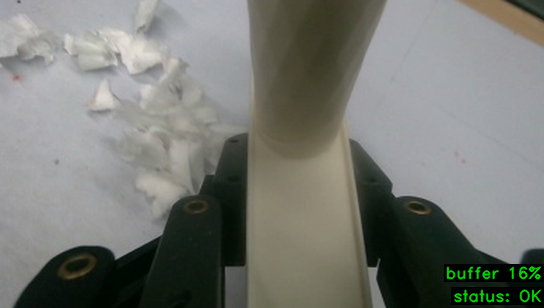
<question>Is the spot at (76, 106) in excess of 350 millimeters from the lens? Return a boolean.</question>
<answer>false</answer>
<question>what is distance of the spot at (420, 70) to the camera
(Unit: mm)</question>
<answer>238 millimeters</answer>
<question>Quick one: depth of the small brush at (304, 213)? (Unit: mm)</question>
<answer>77 millimeters</answer>
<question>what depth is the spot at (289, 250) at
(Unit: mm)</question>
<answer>72 millimeters</answer>
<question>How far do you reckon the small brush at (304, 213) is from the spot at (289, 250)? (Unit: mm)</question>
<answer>10 millimeters</answer>
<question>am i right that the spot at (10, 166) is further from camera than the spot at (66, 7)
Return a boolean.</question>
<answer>false</answer>
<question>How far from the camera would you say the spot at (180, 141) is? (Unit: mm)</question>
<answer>166 millimeters</answer>
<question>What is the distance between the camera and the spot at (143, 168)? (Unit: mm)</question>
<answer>154 millimeters</answer>
